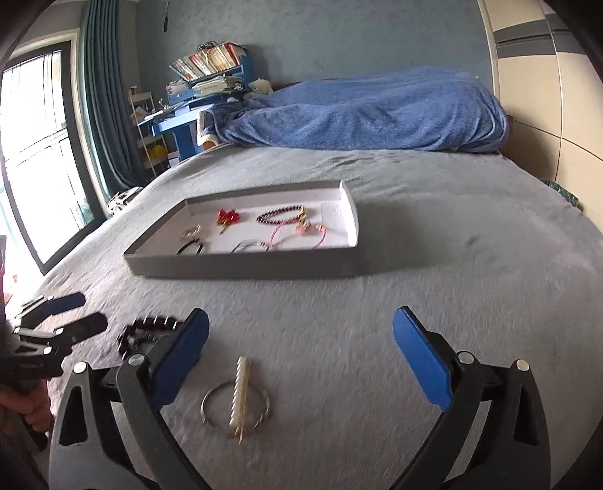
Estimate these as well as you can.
Query: Ranking the spot at pixel <205, 263> and the spot at pixel <219, 136> by distance from the camera, which comes out farther?
Result: It's the spot at pixel <219, 136>.
Query: Ranking the spot at pixel <448, 293> and the spot at pixel <297, 441> by distance from the camera, which comes out farther?
Result: It's the spot at pixel <448, 293>.
Query: Ranking the spot at pixel <377, 198> and the spot at pixel <210, 66> by distance from the camera, which comes out farther?
Result: It's the spot at pixel <210, 66>.
